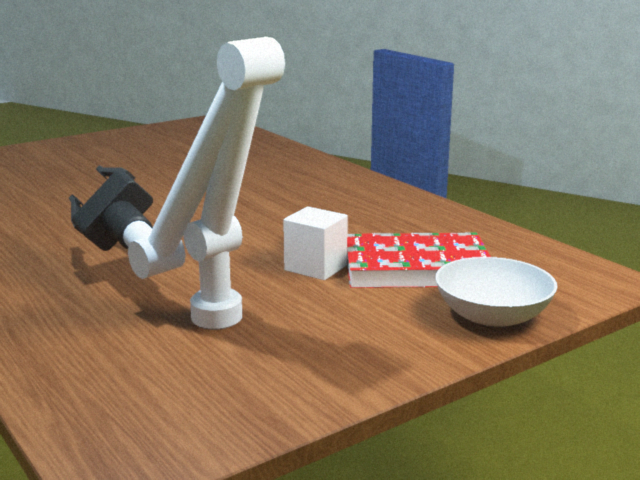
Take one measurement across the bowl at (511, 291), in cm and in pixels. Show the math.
Real size ≈ 16.1 cm
Endpoints: (440, 291), (555, 291)
Size in pixels = 555 − 440 = 115 px
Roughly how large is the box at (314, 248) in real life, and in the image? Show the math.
Real size ≈ 10.7 cm
Endpoints: (314, 277), (316, 209)
Size in pixels = √((316 − 314)² + (277 − 209)²) = 68 px
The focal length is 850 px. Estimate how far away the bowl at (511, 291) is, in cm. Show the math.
Depth = focal length × real size ÷ size in pixels = 850 × 16.1 ÷ 115 = 119.0 cm
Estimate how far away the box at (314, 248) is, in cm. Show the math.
Depth = focal length × real size ÷ size in pixels = 850 × 10.7 ÷ 68 = 133.8 cm
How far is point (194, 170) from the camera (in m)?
1.050
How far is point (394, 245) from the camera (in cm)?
135.1
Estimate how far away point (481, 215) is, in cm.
156.6
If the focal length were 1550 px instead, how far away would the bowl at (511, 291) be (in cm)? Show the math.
Depth = focal length × real size ÷ size in pixels = 1550 × 16.1 ÷ 115 = 217.0 cm
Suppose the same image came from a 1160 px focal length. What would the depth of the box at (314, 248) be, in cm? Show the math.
Depth = focal length × real size ÷ size in pixels = 1160 × 10.7 ÷ 68 = 182.5 cm
